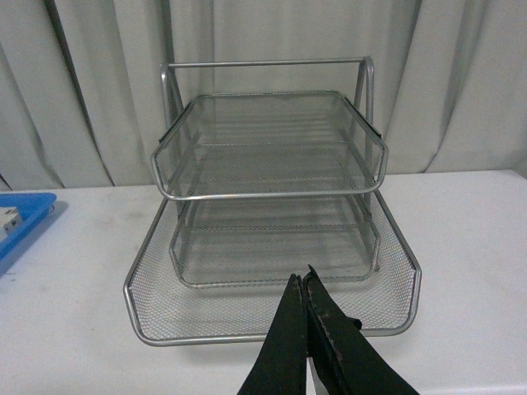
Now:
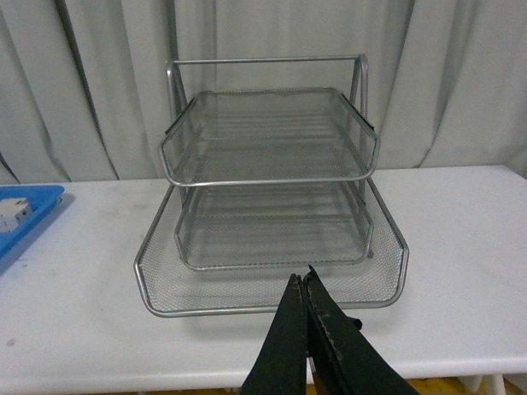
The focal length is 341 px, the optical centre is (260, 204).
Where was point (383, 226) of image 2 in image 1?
[392, 240]
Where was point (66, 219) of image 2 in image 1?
[58, 228]
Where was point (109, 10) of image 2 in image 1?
[101, 11]
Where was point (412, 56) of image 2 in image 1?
[418, 58]
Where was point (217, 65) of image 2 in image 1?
[215, 68]
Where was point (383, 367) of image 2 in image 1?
on the gripper
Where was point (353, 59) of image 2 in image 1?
[357, 62]
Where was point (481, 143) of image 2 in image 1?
[490, 147]
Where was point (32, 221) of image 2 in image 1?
[22, 231]
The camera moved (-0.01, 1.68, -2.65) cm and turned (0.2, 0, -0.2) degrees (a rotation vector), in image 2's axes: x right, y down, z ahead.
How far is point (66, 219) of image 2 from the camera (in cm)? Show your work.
In image 1: (58, 228)
Lens distortion: small
With the camera's turn undone = (58, 228) rotated by (-0.2, 0, 0.2) degrees = (58, 228)
Parallax in y = 228 - 219 = 9 px, too small to triangulate
Depth ≈ 63.9 cm
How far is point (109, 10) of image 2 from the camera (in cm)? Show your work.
In image 1: (101, 11)
Lens distortion: small
With the camera's turn undone = (101, 11) rotated by (-0.2, 0, 0.2) degrees = (102, 12)
Parallax in x = 102 - 109 = -7 px, too small to triangulate
Depth ≈ 56.5 cm
